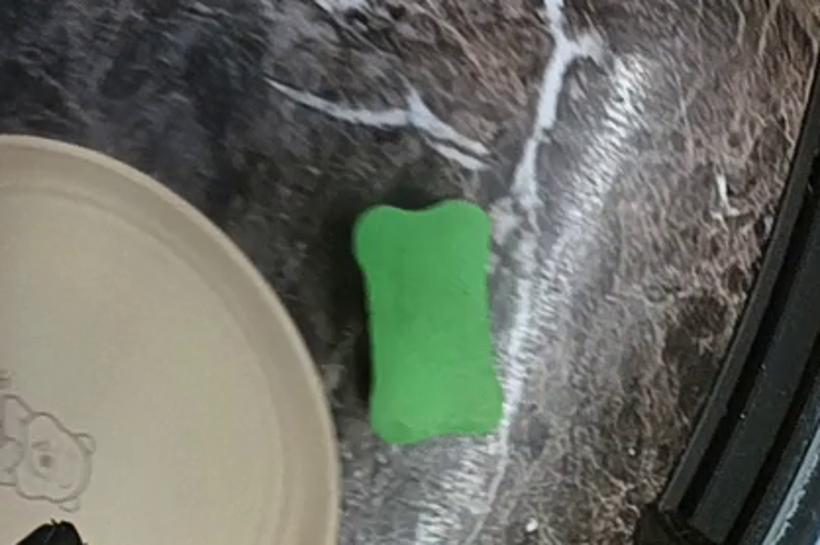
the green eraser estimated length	64 millimetres
